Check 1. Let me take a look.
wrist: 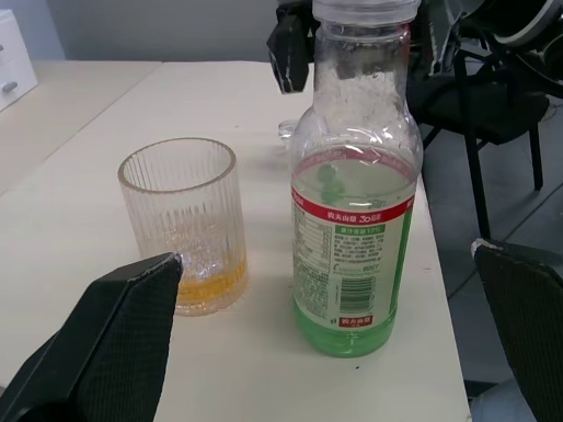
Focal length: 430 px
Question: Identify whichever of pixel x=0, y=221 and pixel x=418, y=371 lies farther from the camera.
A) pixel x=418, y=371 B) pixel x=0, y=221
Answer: B

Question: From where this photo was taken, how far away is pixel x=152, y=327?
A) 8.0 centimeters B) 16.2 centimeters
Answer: A

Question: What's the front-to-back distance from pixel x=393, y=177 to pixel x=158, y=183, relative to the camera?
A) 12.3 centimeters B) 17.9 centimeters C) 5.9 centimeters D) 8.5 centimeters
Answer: D

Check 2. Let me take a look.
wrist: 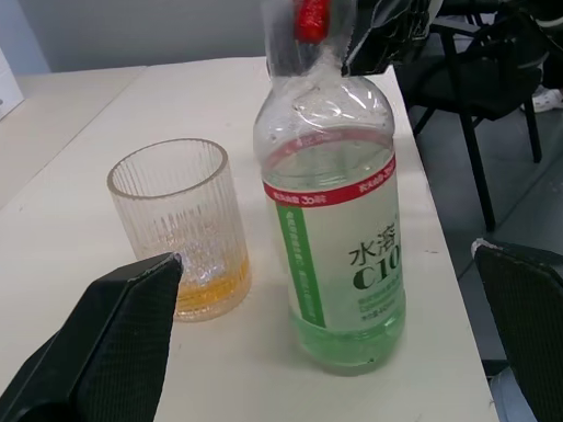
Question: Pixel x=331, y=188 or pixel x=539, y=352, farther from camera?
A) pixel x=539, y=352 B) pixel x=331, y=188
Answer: B

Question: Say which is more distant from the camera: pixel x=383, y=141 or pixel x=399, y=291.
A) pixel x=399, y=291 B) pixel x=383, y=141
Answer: A

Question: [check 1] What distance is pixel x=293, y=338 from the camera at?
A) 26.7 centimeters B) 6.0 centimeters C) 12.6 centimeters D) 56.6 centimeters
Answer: A

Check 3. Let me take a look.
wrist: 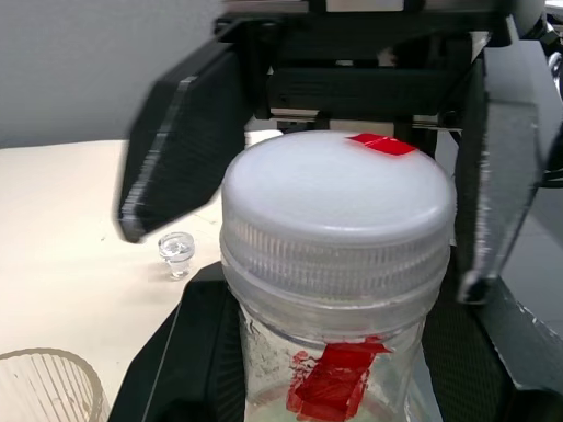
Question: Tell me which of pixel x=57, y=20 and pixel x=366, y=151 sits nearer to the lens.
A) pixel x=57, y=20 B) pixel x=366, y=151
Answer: B

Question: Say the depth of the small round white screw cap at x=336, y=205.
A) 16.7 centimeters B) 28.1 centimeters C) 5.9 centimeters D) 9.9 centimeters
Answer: C

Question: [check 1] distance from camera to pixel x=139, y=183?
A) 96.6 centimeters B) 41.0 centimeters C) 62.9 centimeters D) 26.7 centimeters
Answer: D

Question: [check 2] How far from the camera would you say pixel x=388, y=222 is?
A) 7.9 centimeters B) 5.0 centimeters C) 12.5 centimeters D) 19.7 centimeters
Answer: D

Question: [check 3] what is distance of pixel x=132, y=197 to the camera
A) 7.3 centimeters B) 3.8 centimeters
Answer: A

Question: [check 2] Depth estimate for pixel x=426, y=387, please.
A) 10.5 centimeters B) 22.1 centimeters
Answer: B

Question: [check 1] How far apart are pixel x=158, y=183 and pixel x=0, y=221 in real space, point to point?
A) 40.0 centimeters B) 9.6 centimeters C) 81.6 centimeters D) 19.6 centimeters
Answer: D

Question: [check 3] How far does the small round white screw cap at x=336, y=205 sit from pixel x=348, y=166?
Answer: 1.1 centimeters

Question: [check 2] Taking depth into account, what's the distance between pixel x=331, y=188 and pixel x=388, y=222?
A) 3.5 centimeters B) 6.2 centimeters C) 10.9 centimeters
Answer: A

